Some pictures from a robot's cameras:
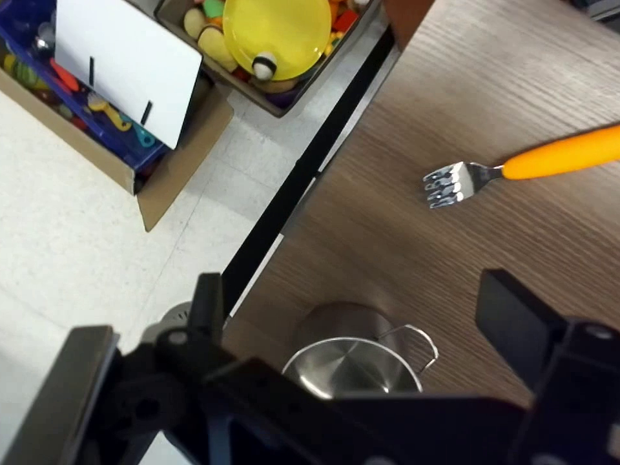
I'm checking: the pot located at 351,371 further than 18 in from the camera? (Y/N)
N
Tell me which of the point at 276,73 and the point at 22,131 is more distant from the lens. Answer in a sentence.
In this photo, of the point at 276,73 and the point at 22,131, the more distant one is the point at 22,131.
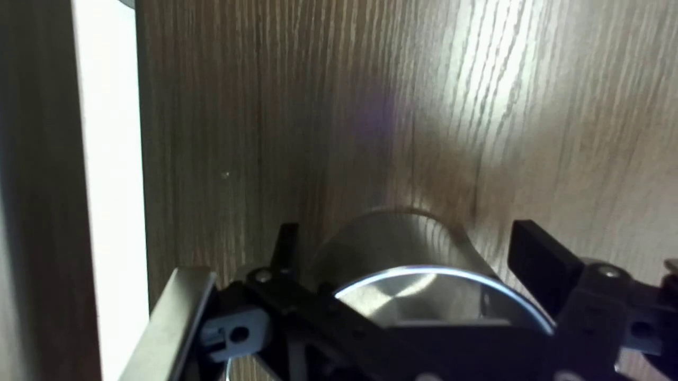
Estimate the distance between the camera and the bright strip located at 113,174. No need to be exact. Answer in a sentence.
Measured from the camera, the bright strip located at 113,174 is 7 in away.
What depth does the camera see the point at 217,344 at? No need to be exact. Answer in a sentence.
By my estimate, the point at 217,344 is 4 in from the camera.
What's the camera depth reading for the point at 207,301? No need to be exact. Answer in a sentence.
The point at 207,301 sits 4 in from the camera.
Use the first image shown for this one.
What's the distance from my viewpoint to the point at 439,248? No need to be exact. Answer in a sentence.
The scene depth at the point at 439,248 is 14 in.
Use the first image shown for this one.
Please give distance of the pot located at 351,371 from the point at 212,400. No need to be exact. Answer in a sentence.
The vector from the pot located at 351,371 to the point at 212,400 has a length of 9 in.
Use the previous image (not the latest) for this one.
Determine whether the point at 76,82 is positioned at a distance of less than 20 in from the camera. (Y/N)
N
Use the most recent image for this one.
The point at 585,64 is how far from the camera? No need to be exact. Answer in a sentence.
The z-distance from the camera to the point at 585,64 is 6 in.
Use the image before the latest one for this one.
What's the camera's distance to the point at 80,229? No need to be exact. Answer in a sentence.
Looking through the camera, the point at 80,229 is about 43 in away.
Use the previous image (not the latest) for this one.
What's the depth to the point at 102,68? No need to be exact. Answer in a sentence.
The range from the camera to the point at 102,68 is 31 in.
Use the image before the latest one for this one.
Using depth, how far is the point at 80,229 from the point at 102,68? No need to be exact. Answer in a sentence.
The distance separating the point at 80,229 and the point at 102,68 is roughly 17 in.
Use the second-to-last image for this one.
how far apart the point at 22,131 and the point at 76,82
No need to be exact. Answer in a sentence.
Measured point to point, the point at 22,131 and the point at 76,82 are 12 in apart.
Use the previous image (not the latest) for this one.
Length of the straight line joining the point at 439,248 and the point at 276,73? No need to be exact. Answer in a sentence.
A straight line from the point at 439,248 to the point at 276,73 would be 23 in long.
